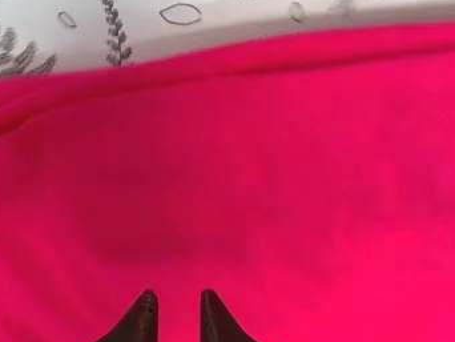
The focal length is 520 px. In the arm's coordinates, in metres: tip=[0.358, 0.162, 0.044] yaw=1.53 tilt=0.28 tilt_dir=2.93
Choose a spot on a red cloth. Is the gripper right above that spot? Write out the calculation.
Red cloth: pixel (387, 193)
Spot straight below the gripper: (175, 249)
Error right in the image ~ 0.067 m
Error up in the image ~ 0.019 m
Image right, in the arm's axes = (cos(yaw), sin(yaw)) = (cos(1.53), sin(1.53)) = (0.041, 0.999)
Image up, in the arm's axes = (-sin(yaw), cos(yaw)) = (-0.999, 0.041)
Move = error right * image right + error up * image up = 0.067 * (0.041, 0.999) + 0.019 * (-0.999, 0.041) = (-0.016, 0.068) m
Target = tip + move = (0.358, 0.162) + (-0.016, 0.068) = (0.342, 0.230) m
Length of the move = sqrt((-0.016)**2 + 0.068**2) = 0.070 m
Lined up (within 0.02 m)? 0.070 >= 0.02, so no
